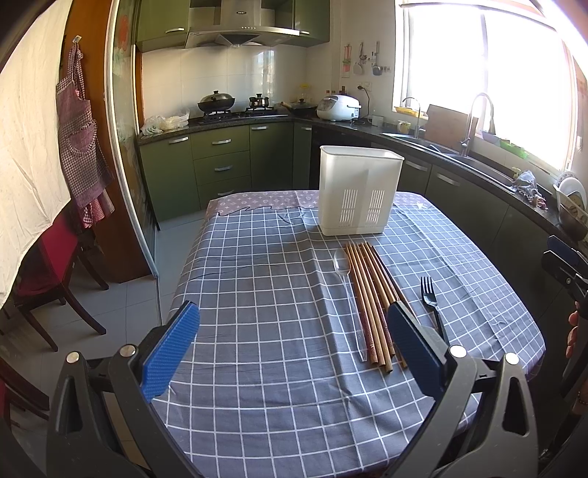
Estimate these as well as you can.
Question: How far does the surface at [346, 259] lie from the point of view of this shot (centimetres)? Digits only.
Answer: 37

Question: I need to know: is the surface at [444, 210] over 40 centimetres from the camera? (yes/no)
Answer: yes

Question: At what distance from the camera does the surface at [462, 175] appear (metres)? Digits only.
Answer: 0.71

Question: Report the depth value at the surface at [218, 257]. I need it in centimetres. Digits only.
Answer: 37

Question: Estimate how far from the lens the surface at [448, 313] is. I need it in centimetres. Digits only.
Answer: 26

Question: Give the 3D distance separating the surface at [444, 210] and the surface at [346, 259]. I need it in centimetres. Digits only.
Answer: 78

